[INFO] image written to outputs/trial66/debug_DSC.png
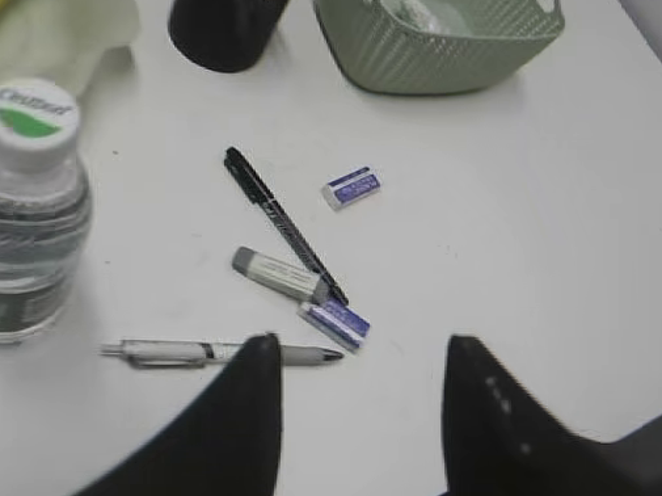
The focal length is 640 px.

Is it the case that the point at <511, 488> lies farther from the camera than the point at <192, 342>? No.
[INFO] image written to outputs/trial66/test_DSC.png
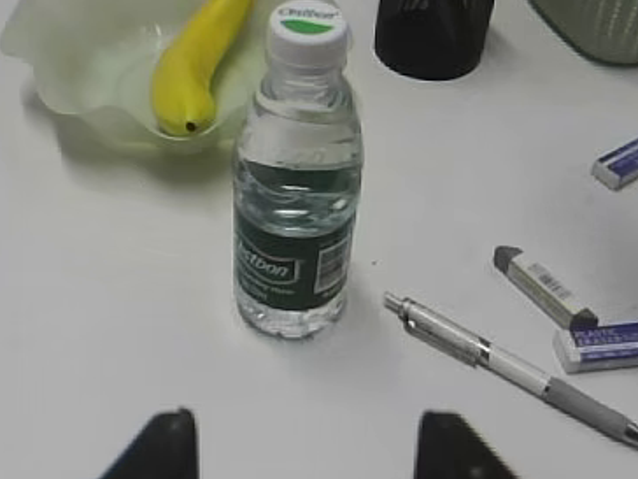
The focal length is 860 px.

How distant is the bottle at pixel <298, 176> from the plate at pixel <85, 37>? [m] Around 0.283 m.
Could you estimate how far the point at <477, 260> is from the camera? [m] Around 0.483 m.
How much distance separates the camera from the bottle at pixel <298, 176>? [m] Around 0.360 m.
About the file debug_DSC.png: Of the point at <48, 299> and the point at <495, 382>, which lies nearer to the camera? The point at <495, 382>.
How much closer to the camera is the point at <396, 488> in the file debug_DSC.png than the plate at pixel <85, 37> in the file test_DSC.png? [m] 0.173 m.
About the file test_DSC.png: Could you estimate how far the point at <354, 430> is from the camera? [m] Around 0.403 m.
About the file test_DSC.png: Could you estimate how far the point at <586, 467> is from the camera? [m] Around 0.398 m.
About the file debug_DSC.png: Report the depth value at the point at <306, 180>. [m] Around 0.486 m.
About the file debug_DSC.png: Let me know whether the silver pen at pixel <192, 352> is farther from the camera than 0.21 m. Yes.
